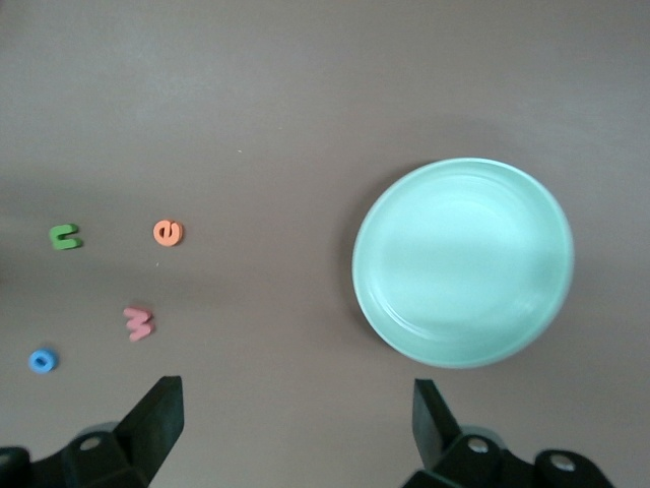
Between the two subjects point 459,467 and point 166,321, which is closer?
point 459,467

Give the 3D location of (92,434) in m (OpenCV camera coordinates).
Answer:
(-0.068, 0.054, 0.112)

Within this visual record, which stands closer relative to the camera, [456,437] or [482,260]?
[456,437]

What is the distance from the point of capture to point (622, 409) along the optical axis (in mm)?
412

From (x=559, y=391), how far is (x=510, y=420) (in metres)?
0.059

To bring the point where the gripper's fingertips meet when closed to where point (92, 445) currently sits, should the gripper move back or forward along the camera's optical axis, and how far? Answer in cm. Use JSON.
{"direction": "back", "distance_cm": 6.0}

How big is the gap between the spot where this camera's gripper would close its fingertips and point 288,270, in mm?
232

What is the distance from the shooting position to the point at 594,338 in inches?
15.61

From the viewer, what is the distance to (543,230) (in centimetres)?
36.0

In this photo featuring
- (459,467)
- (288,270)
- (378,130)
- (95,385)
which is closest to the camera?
(459,467)

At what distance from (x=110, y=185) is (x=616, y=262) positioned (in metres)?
0.499

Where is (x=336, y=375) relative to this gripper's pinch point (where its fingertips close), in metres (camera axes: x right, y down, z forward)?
(0.020, 0.078, 0.252)

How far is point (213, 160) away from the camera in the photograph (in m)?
0.370

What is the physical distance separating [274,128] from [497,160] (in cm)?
20.8

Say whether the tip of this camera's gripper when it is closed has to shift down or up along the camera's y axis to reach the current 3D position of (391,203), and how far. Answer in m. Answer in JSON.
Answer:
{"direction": "up", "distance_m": 0.098}

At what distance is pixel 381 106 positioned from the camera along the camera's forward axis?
0.356 meters

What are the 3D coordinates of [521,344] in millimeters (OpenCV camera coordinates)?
(185, 94, 372)

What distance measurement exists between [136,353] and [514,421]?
412 mm

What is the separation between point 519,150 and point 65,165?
430 mm

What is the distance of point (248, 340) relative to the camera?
1.345ft

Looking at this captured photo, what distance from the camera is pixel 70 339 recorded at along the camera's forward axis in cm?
41.6

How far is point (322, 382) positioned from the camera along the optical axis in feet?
1.370

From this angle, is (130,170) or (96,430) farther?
(130,170)

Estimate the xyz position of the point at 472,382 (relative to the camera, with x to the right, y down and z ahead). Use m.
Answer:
(0.153, 0.144, 0.412)

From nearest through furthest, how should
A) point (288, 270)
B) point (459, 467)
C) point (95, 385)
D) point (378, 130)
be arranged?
1. point (459, 467)
2. point (378, 130)
3. point (288, 270)
4. point (95, 385)

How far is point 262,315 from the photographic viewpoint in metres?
0.403

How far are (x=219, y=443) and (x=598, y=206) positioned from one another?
46.4cm
